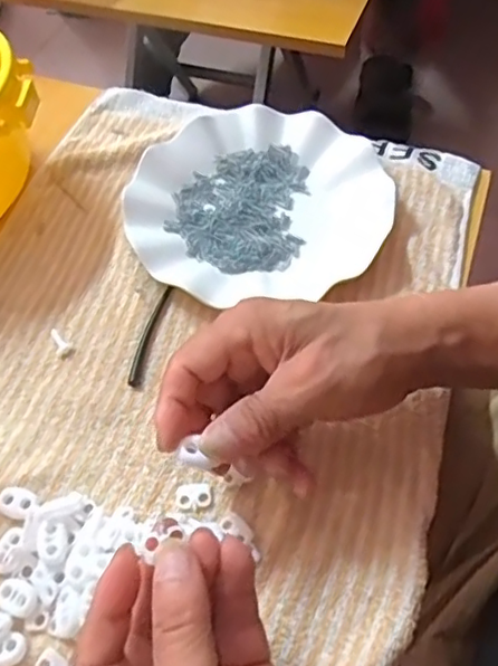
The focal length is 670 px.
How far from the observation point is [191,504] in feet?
1.222

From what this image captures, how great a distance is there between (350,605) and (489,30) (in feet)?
4.620

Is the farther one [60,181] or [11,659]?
[60,181]

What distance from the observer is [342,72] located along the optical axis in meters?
1.278

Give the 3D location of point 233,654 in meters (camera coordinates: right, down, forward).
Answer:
(-0.007, 0.128, 0.293)

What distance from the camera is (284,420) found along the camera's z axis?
313mm

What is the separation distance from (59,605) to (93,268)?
214 mm

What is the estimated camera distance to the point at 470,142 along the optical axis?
4.260 feet

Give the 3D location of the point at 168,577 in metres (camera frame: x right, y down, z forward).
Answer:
(-0.032, 0.092, 0.271)

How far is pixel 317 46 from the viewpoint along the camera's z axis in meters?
0.616

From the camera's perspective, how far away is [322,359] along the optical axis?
313 millimetres

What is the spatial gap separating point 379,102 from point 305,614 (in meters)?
1.150

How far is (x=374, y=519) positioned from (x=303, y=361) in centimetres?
10.4

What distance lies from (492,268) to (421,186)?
68.4cm

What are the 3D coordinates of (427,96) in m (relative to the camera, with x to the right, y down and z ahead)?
(0.349, -0.463, 1.283)

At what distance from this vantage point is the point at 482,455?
45.0 centimetres

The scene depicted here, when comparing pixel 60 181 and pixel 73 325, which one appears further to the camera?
pixel 60 181

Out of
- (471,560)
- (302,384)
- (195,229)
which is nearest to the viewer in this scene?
(302,384)

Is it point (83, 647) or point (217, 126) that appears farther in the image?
point (217, 126)

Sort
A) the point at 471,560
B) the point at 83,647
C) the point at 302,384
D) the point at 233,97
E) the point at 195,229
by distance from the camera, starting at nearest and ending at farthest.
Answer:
1. the point at 83,647
2. the point at 302,384
3. the point at 471,560
4. the point at 195,229
5. the point at 233,97

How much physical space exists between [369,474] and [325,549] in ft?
0.154

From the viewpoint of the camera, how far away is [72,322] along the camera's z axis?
0.440 meters

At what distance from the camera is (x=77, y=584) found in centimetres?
34.2
